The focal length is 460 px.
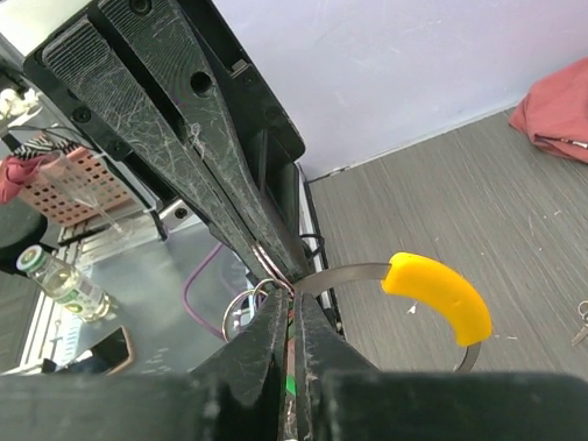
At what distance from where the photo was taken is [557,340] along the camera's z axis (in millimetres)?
520

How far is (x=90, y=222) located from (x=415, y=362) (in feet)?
2.579

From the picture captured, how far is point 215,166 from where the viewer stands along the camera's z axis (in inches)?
6.48

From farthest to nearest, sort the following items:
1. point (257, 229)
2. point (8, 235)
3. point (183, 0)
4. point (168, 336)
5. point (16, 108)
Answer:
1. point (8, 235)
2. point (16, 108)
3. point (168, 336)
4. point (183, 0)
5. point (257, 229)

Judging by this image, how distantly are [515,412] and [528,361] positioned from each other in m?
0.568

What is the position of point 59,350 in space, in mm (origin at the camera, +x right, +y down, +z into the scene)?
(-420, 234, 805)

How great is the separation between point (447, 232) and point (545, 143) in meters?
0.200

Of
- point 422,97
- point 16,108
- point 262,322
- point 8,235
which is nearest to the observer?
point 262,322

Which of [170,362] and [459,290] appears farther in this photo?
[170,362]

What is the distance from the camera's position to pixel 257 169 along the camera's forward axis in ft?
0.604

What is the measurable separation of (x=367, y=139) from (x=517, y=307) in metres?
0.432

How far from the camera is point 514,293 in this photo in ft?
1.887

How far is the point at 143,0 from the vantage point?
0.160 m

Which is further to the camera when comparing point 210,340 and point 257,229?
point 210,340

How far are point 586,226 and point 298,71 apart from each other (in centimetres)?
48.7

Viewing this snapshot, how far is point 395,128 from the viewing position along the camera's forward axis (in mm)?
868

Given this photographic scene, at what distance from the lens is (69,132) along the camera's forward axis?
29.64 inches

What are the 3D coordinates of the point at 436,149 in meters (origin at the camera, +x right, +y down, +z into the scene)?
(0.244, -0.122, 0.792)

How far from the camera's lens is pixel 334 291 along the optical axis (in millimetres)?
679

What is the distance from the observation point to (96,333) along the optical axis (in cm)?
80.0

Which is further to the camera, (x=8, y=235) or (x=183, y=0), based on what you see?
(x=8, y=235)

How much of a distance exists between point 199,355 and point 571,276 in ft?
1.724

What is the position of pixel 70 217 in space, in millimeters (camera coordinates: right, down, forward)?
(-497, -7, 1018)
